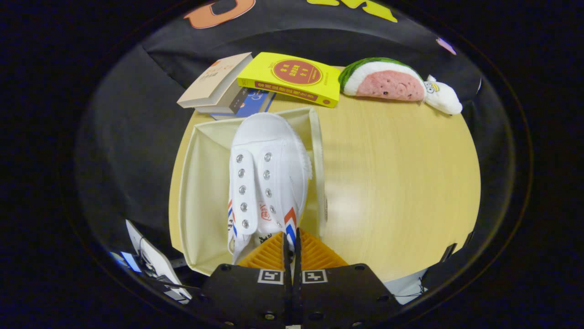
Which is the more faraway one, the beige book located at (214, 82) or pixel (318, 158)? My answer is the beige book located at (214, 82).
What's the depth to the watermelon-slice plush toy located at (388, 82), in centimeters? Its depth is about 25 cm.
Looking at this photo, what's the depth of the open storage box located at (203, 183), in centimeters? 21 cm from the camera.
What is the depth value of the yellow book located at (292, 77), in centimeters? Its depth is about 30 cm.
